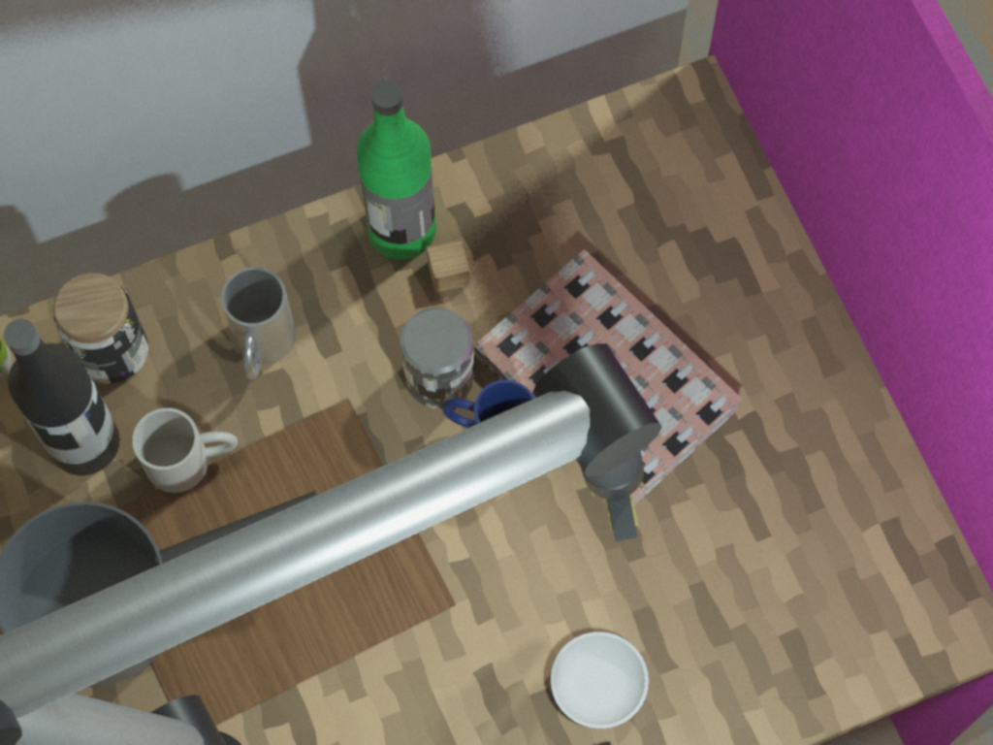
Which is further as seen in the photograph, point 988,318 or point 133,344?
point 133,344

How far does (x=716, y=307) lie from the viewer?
7.106 ft

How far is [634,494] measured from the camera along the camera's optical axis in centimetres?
206.0

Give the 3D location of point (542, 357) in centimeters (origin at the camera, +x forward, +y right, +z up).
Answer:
(211.6, 4.9, 1.6)

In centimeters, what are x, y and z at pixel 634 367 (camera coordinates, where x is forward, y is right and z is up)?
(211.1, 14.7, 0.6)

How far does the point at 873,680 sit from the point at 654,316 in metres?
0.446

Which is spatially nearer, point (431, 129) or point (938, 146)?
point (938, 146)

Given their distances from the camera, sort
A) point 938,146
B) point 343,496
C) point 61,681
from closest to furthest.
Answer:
point 61,681
point 343,496
point 938,146

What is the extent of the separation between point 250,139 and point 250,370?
1.055 ft

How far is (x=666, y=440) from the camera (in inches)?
81.92

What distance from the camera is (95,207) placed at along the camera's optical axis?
2250 millimetres

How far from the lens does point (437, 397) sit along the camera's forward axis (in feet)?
6.850

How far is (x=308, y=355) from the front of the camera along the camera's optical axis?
7.047 feet

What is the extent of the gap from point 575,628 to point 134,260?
74.9cm

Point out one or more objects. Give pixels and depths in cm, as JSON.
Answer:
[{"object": "mug", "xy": [176, 449], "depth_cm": 210.3}]

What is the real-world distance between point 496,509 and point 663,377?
227 mm

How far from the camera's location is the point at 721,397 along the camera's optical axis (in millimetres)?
2098

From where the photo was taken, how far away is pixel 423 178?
6.690 ft
